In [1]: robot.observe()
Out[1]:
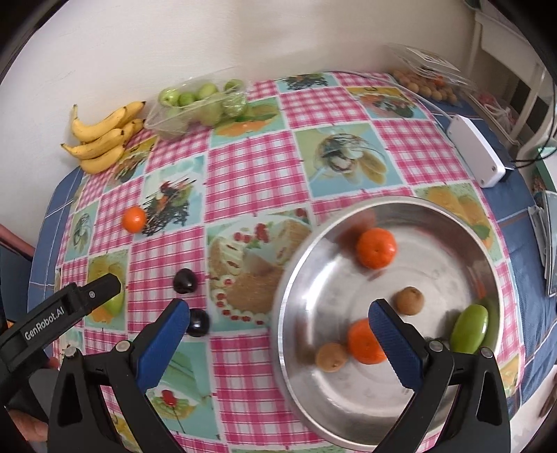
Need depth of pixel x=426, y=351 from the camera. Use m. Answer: Around 0.060 m.
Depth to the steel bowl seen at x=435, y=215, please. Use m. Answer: It's about 0.168 m away.
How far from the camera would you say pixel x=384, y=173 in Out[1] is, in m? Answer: Roughly 0.226 m.
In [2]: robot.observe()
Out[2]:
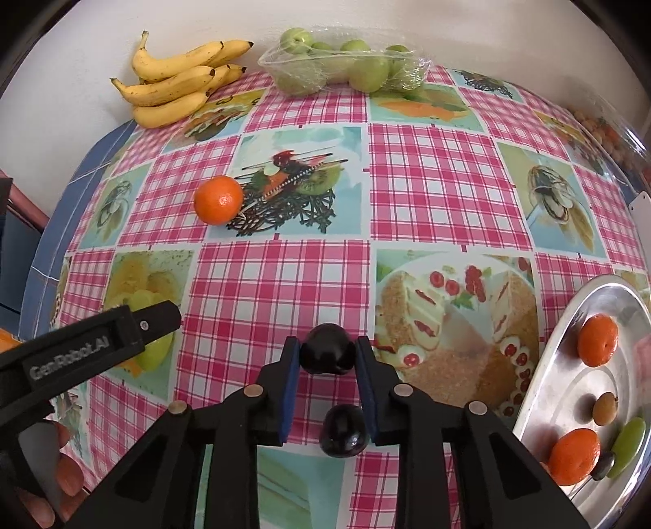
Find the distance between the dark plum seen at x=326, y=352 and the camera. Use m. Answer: The depth is 0.111 m.
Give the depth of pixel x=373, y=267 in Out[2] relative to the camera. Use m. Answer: It's roughly 0.146 m from the lens.
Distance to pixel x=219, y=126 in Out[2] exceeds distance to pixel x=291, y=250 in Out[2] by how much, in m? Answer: Around 0.070 m, I think.
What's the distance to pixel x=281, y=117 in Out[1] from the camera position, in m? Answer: Around 0.288 m.
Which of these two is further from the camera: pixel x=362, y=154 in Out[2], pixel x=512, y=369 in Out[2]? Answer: My answer is pixel x=362, y=154 in Out[2].
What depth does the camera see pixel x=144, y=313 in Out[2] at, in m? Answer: I'd say 0.107 m.
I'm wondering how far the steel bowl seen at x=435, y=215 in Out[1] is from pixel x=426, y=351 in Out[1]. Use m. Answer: About 0.159 m, straight-line.
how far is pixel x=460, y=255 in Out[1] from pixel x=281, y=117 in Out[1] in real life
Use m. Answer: 0.301 m
